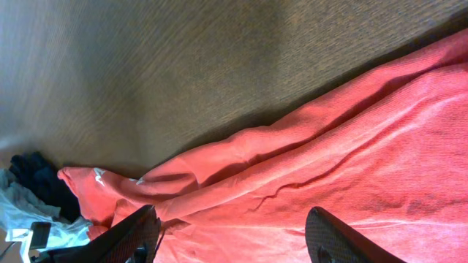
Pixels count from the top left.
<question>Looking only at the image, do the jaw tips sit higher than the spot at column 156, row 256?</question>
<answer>yes</answer>
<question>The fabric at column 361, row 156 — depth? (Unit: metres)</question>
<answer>roughly 0.152 m</answer>
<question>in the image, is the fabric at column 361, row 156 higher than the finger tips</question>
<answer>yes</answer>
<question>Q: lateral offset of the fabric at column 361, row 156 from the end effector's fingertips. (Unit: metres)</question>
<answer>right by 0.083 m</answer>
